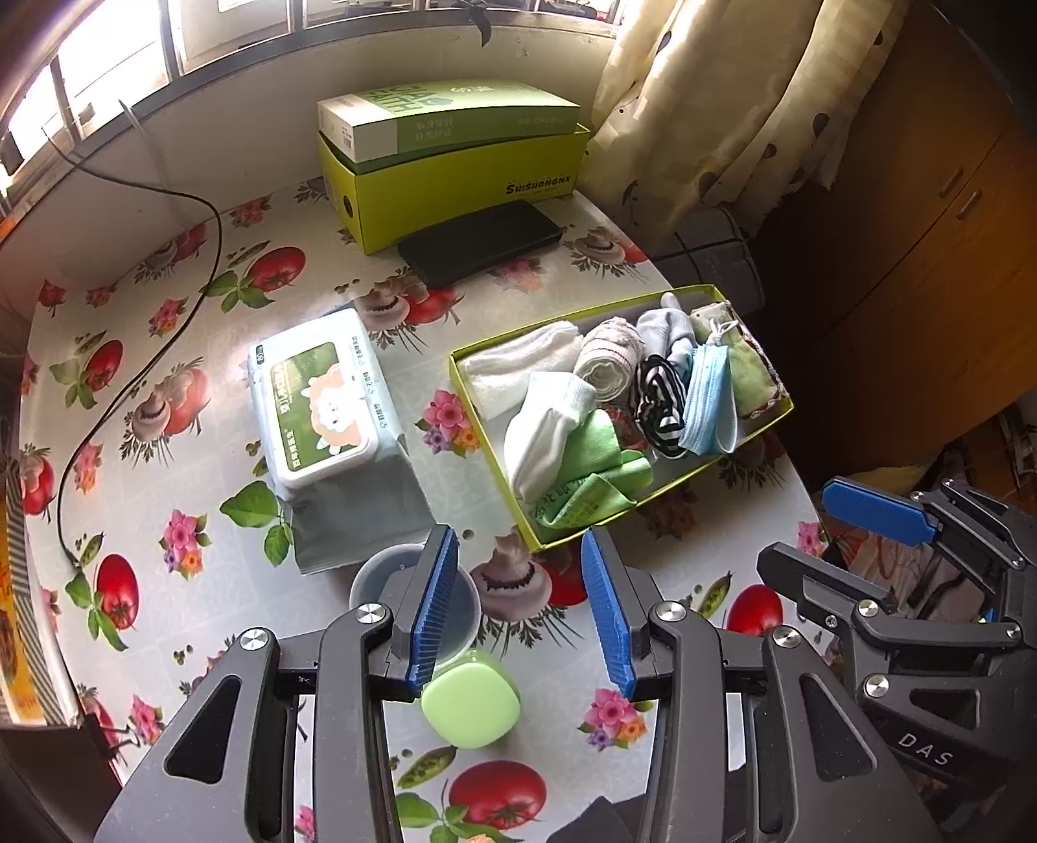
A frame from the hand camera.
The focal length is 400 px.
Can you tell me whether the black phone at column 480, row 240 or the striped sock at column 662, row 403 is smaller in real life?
The striped sock
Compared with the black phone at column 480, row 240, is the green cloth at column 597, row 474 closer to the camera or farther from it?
Closer
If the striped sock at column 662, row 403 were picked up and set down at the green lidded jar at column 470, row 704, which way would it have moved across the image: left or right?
Left
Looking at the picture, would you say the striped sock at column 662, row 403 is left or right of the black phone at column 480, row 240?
Right
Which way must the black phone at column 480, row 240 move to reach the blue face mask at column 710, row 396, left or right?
Right
